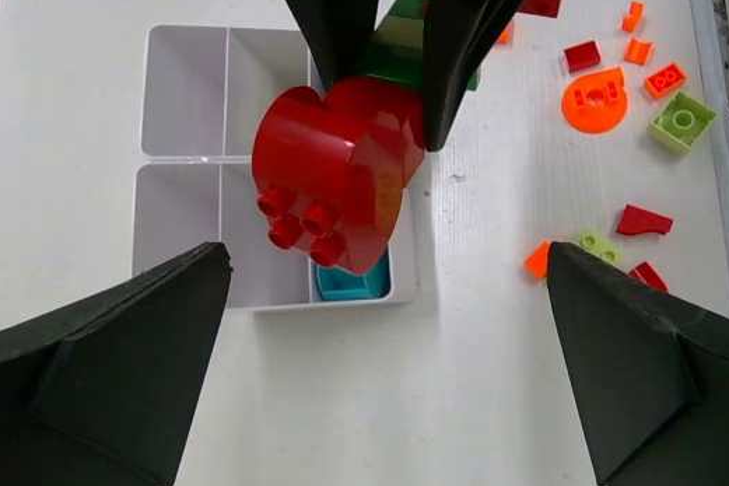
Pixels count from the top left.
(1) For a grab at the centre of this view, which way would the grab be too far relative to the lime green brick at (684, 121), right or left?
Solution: Left.
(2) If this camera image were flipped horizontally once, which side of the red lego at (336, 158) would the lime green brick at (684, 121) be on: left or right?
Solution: Left.
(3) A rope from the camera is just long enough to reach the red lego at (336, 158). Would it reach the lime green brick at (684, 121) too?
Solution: No.
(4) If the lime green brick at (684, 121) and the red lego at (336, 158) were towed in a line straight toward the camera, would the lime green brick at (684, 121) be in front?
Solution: No.
